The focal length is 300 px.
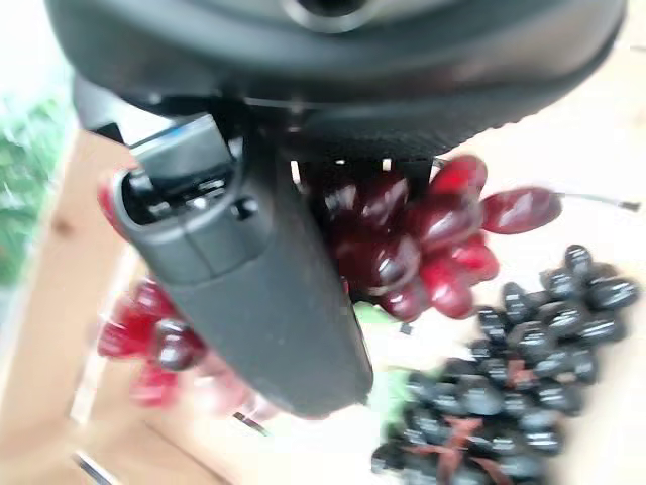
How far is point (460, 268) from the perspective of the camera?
104 millimetres

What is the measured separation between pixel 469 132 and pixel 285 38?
0.047 m

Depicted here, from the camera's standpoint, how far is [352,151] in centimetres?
7.3

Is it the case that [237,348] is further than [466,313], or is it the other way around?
[466,313]

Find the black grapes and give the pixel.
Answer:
[525,375]

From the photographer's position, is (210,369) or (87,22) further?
(210,369)

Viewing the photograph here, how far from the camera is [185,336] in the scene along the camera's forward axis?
4.40 inches

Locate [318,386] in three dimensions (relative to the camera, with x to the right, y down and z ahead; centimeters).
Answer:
(-0.1, 3.6, 8.3)

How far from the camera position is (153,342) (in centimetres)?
12.1

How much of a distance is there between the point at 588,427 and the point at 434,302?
160mm

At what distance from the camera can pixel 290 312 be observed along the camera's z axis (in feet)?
0.219

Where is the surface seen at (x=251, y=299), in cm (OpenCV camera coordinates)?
(-1.4, 0.9, 6.2)

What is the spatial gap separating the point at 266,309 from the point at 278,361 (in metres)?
0.017

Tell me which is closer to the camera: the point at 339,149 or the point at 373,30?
the point at 373,30

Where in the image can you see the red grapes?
(424, 232)

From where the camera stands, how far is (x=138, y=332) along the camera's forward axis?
134mm

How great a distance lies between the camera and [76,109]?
0.176 feet

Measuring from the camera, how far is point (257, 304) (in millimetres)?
63
